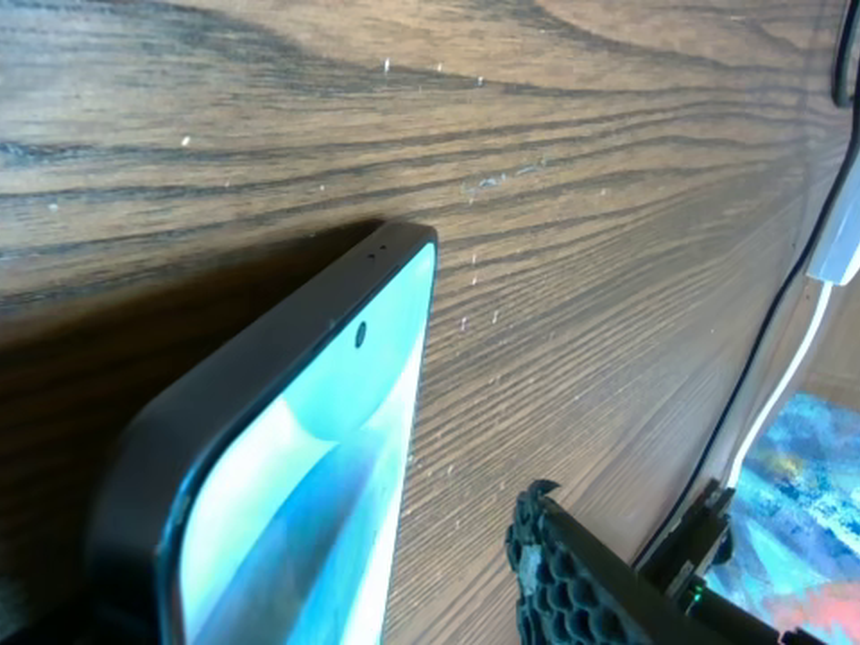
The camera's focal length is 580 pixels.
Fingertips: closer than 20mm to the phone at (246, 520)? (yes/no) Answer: no
